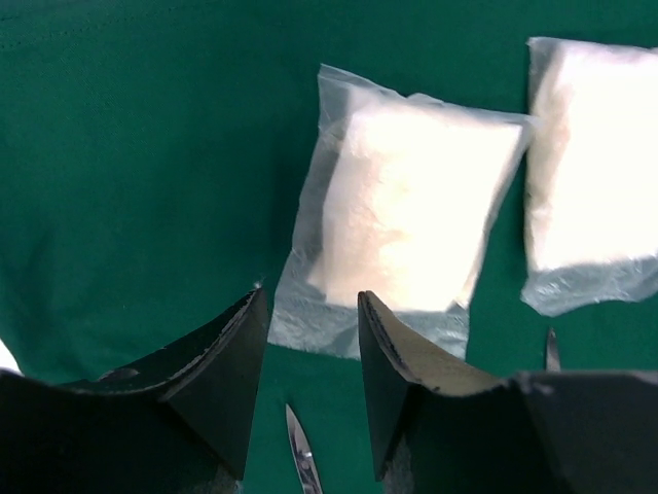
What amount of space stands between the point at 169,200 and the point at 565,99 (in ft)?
0.551

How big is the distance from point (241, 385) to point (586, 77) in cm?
17.3

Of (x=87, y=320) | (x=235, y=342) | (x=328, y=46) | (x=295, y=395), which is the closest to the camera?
(x=235, y=342)

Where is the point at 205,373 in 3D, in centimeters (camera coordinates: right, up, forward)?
(-2.3, -2.3, 7.6)

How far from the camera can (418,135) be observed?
0.158m

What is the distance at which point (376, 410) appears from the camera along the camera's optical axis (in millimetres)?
96

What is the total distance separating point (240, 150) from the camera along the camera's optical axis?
168 mm

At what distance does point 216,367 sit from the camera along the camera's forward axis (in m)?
0.083

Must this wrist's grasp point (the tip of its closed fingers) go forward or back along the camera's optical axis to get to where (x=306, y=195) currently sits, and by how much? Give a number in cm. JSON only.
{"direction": "forward", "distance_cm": 2.3}

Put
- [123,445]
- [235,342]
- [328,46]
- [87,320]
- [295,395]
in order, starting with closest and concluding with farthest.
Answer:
[123,445] < [235,342] < [328,46] < [87,320] < [295,395]

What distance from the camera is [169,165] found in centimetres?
16.5

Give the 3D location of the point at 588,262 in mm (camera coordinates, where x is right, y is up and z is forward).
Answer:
(117, -5, 179)

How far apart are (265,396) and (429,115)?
0.158 meters

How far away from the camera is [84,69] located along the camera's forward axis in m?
0.149

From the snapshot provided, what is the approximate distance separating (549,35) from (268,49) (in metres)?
0.120

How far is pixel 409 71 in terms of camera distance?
0.549 ft

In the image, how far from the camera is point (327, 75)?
16.2 cm

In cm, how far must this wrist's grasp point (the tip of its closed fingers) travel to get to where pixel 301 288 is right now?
3.7

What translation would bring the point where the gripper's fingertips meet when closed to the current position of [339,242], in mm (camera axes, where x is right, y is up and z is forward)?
(10, 21, 20)

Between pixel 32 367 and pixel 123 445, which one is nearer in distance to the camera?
pixel 123 445

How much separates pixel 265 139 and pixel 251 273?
0.060m

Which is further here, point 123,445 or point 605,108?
point 605,108

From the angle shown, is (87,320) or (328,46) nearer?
(328,46)

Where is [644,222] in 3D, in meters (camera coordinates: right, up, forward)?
(0.138, 0.013, 0.174)

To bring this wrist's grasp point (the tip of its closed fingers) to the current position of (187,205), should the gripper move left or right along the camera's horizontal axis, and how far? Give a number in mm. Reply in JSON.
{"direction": "left", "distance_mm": 54}

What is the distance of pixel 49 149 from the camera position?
0.155 meters
